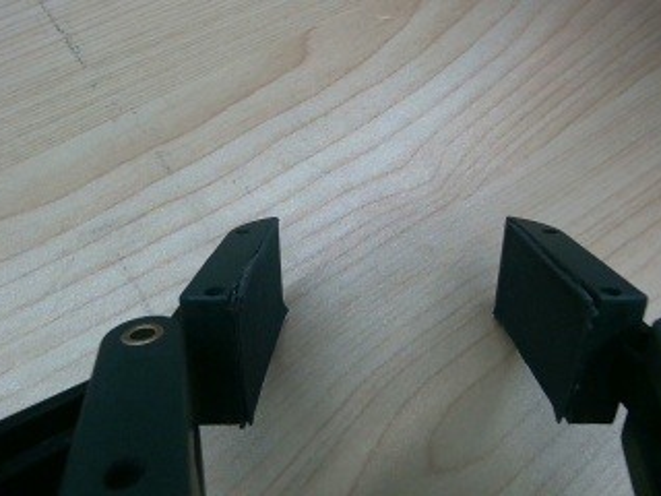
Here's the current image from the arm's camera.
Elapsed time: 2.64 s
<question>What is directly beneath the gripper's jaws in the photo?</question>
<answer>A surface with a wood-grain pattern is beneath the jaws.</answer>
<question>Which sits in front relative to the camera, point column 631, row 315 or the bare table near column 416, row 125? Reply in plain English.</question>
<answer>point column 631, row 315</answer>
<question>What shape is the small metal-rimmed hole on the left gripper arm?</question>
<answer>Round</answer>
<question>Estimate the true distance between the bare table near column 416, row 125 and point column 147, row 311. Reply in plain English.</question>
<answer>3.6 inches or so.</answer>
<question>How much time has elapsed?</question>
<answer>2.64 s</answer>
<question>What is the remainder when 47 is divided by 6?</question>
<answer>The remainder is 5.</answer>
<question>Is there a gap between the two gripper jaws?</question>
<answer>Yes, the two jaws are held apart.</answer>
